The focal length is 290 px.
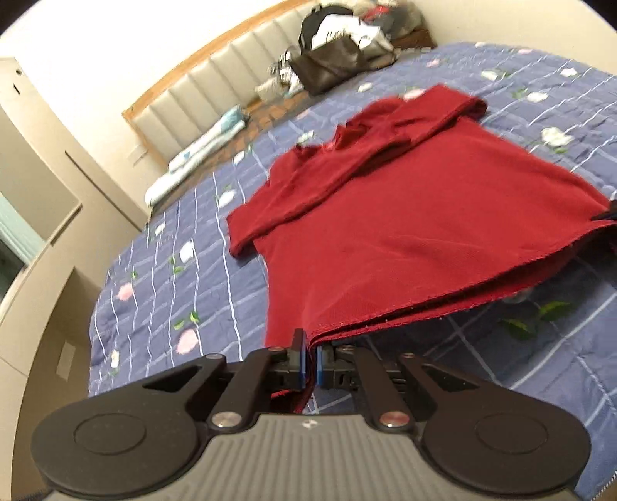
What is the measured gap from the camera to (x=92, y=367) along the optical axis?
513 millimetres

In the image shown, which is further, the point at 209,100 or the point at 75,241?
the point at 209,100

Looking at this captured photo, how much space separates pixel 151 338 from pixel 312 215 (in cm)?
35.6

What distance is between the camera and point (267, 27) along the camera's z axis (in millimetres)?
1272

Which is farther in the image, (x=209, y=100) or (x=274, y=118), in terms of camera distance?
(x=209, y=100)

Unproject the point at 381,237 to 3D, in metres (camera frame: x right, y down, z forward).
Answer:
(0.072, -0.031, 0.286)

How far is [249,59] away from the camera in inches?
53.83

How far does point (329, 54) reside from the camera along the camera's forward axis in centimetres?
90.3

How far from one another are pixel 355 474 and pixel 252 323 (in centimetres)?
30.7

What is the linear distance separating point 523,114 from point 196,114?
1.713 meters

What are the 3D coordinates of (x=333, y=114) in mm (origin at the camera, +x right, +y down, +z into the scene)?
(56, -382, 641)

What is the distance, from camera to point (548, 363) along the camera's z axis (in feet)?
0.477

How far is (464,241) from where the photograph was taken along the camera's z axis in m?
0.228

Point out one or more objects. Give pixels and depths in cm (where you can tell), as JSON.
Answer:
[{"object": "padded headboard", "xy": [215, 80], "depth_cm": 139.1}, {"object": "dark red short-sleeved shirt", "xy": [405, 216], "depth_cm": 29.2}, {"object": "brown handbag", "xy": [332, 67], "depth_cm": 91.8}, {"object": "beige cabinet", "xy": [34, 199]}]

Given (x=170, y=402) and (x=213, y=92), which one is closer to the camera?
(x=170, y=402)

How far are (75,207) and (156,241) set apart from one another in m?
1.129

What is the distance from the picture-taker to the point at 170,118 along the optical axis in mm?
1441

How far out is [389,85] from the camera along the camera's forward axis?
0.614 meters
